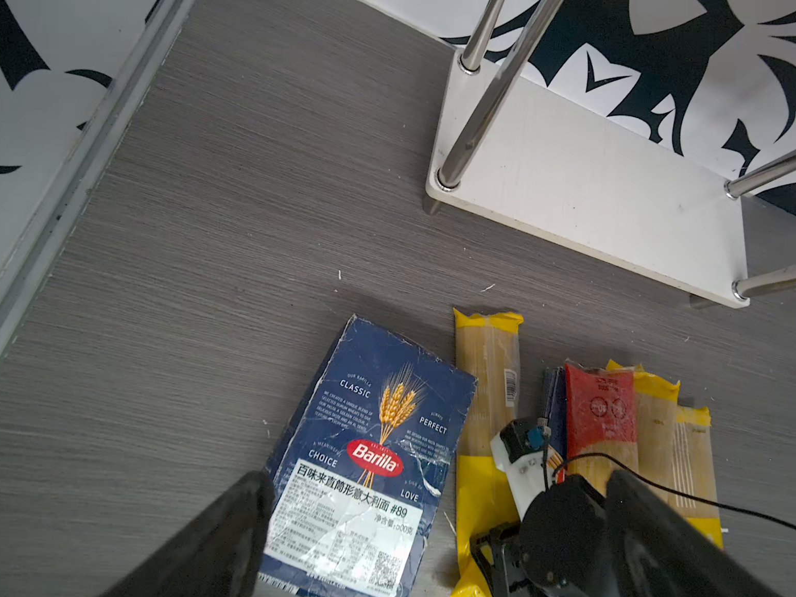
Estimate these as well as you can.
What's the depth of the Barilla pack in this frame? about 28.4cm
What's the approach-axis offset to the white label at pixel (344,531) from the fingertips? about 10.0cm
Which way is the white label at pixel (344,531), left or right of the gripper jaws? left
How big a vertical shift, in the end effector's frame, aims the gripper at the white label at pixel (344,531)? down 18.5cm
How far left or right of the fingertips is the Barilla pack? left 6.0cm
